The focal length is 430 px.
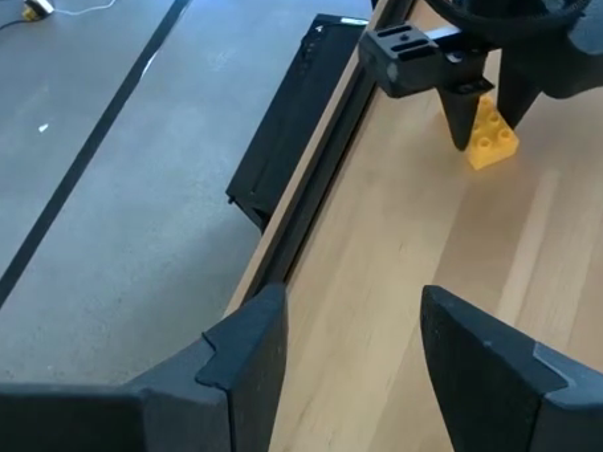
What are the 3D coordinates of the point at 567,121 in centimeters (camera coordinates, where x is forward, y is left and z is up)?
(33.0, -21.0, 8.3)

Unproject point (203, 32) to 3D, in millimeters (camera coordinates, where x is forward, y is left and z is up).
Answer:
(1707, 385, 762)

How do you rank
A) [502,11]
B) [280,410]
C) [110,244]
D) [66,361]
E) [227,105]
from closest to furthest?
[502,11] → [280,410] → [66,361] → [110,244] → [227,105]

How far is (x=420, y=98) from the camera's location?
37.3 cm

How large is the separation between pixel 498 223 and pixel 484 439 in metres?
0.270

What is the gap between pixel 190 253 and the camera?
130.0 cm

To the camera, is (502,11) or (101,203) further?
(101,203)

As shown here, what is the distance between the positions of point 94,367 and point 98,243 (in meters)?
0.394

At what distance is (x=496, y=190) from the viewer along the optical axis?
323 mm

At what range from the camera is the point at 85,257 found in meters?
1.391

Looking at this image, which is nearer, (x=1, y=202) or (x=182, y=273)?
(x=182, y=273)

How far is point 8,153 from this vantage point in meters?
1.693

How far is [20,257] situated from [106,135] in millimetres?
512

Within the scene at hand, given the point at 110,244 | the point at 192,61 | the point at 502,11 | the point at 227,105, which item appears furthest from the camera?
the point at 192,61

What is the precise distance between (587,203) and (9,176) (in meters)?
1.868

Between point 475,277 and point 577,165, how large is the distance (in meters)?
0.118

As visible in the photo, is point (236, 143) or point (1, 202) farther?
point (1, 202)

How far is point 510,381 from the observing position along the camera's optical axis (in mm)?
63

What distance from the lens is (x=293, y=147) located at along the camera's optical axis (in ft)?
2.661

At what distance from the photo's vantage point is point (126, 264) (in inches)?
52.83

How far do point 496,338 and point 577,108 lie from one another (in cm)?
33.8

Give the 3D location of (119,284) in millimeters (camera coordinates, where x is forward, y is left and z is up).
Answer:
(1318, 551, -178)

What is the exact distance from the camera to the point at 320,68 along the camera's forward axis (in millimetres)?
864
